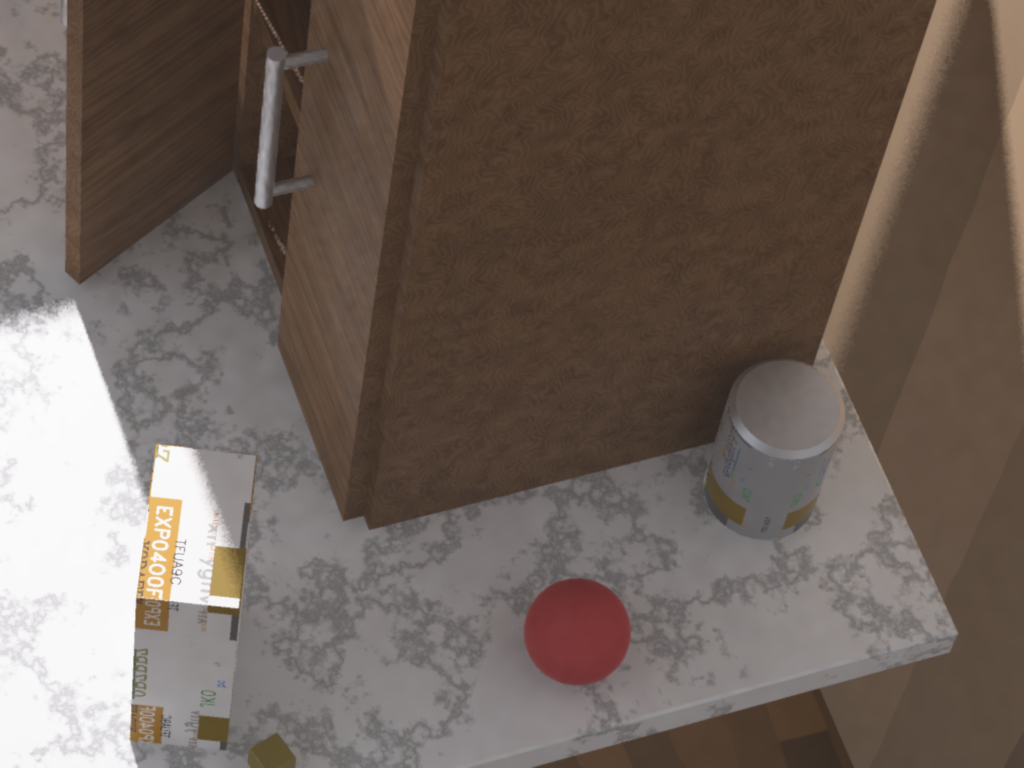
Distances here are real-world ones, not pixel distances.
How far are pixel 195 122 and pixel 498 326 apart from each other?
31.3cm

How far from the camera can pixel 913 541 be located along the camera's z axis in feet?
7.589

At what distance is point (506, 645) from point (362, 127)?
0.407m

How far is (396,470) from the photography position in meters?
2.218

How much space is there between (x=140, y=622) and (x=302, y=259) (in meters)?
0.280

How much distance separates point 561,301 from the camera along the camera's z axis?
2.111 m

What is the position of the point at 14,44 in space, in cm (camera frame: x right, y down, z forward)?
(-34.1, -23.3, 244.5)

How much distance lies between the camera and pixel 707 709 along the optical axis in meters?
2.247

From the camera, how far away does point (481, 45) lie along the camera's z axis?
6.090ft

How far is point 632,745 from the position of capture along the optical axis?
10.263 feet

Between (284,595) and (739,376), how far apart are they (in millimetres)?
317

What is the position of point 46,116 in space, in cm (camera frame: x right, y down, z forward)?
(-31.5, -18.1, 241.6)

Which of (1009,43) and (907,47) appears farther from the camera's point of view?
(1009,43)

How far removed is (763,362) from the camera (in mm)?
2244

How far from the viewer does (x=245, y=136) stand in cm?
236.2

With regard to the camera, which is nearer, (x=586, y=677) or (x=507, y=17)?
(x=507, y=17)

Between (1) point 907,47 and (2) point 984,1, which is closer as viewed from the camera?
(1) point 907,47
